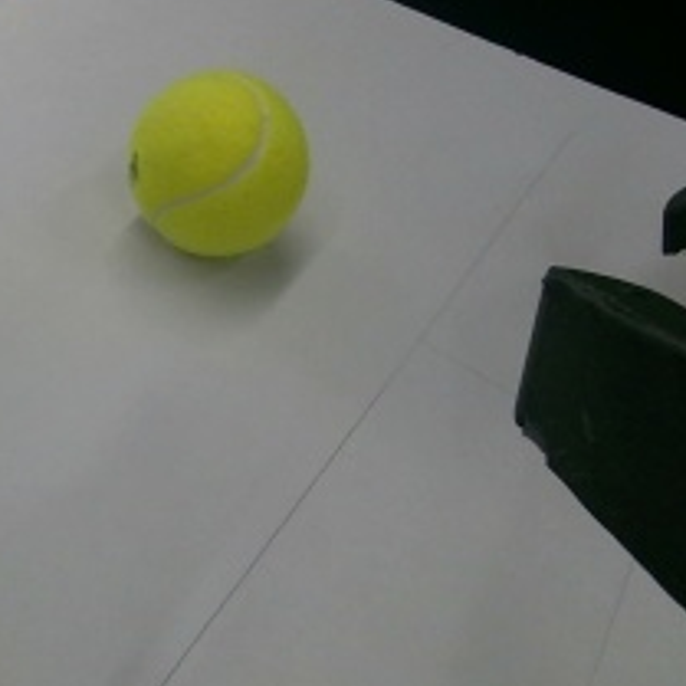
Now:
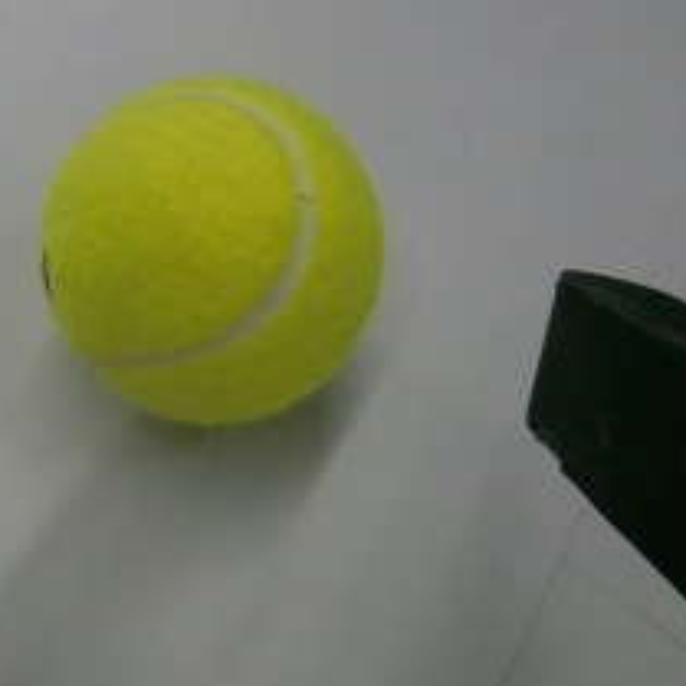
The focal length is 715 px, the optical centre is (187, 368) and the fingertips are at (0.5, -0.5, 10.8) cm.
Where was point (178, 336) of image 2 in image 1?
[206, 181]
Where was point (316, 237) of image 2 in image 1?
[271, 135]
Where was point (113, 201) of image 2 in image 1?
[173, 118]
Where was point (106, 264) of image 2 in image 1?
[170, 147]
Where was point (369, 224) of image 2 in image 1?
[298, 136]
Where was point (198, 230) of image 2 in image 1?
[215, 128]
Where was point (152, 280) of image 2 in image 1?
[192, 152]
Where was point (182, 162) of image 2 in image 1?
[207, 99]
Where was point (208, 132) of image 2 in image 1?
[219, 87]
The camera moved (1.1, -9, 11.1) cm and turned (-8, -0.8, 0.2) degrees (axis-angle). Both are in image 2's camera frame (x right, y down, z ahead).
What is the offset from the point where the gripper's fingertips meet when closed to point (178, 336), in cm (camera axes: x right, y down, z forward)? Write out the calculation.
In image 1: (206, 181)
Lens distortion: small
Without the rotation = (206, 181) rotated by (8, 0.8, -0.2) degrees = (216, 69)
Disparity in y = 69 − 336 = -267 px
Pixels from centre = 69 − 368 = -299 px
Depth = (focal length × move down − pixels from centre × move ahead) ÷ disparity = (715 × (-9) − (-299) × 11.1) ÷ (-267) = (-6435 − (-3318.9)) ÷ (-267) = -3116.1 ÷ (-267) = 11.7 cm
Right of the camera = (x − centre x) × depth ÷ focal length = (178 − 187) × 11.7 ÷ 715 = -0.1 cm
Down from the camera = (y − centre y) × depth ÷ focal length = (336 − 368) × 11.7 ÷ 715 = -0.5 cm
Offset = (right, down, depth) − fingertips = (-0.1, -0.5, 11.7) − (0.5, -0.5, 10.8) = (-0.6, 0.0, 0.9) cm
If I closed now, would that point be between the fingertips? maybe
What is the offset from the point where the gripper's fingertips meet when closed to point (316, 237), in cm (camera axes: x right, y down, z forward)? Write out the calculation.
In image 1: (271, 135)
Lens distortion: small
Without the rotation = (271, 135) rotated by (8, 0.8, -0.2) degrees = (285, 18)
Disparity in y = 18 − 237 = -219 px
Pixels from centre = 18 − 368 = -350 px
Depth = (focal length × move down − pixels from centre × move ahead) ÷ disparity = (715 × (-9) − (-350) × 11.1) ÷ (-219) = (-6435 − (-3885)) ÷ (-219) = -2550 ÷ (-219) = 11.6 cm
Right of the camera = (x − centre x) × depth ÷ focal length = (316 − 187) × 11.6 ÷ 715 = 2.1 cm
Down from the camera = (y − centre y) × depth ÷ focal length = (237 − 368) × 11.6 ÷ 715 = -2.1 cm
Offset = (right, down, depth) − fingertips = (2.1, -2.1, 11.6) − (0.5, -0.5, 10.8) = (1.6, -1.6, 0.8) cm
If I closed now, would that point be between the fingertips? maybe
